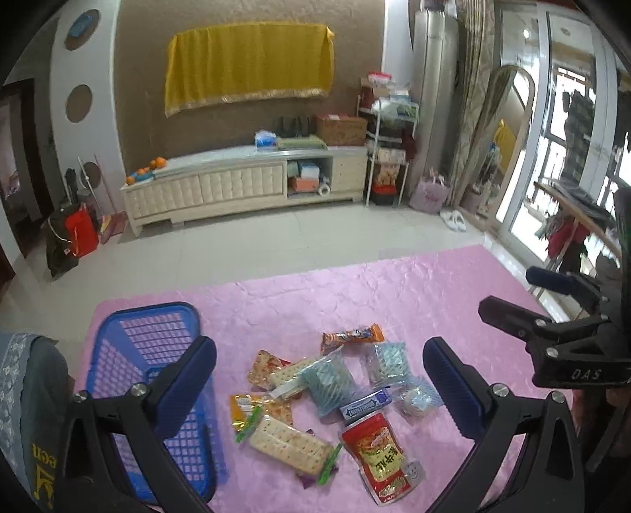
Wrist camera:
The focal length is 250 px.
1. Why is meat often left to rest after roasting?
Resting allows the juices to redistribute, so that the meat stays moist when it is carved.
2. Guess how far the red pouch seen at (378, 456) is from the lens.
22.3cm
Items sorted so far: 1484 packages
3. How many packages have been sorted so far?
1484 packages
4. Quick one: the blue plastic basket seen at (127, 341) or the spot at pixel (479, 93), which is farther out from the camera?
the spot at pixel (479, 93)
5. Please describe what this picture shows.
The picture shows dark robotic grippers around a pink-covered table holding assorted packaged goods and a plastic basket, with a long white cabinet and glass doors in the room beyond.
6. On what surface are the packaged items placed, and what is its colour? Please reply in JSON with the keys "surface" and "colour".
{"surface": "cloth-covered table", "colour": "pink"}
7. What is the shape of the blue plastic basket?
The basket is rectangular with rounded corners.
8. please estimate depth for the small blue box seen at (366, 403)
28.7cm
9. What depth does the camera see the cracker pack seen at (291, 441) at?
24.2cm
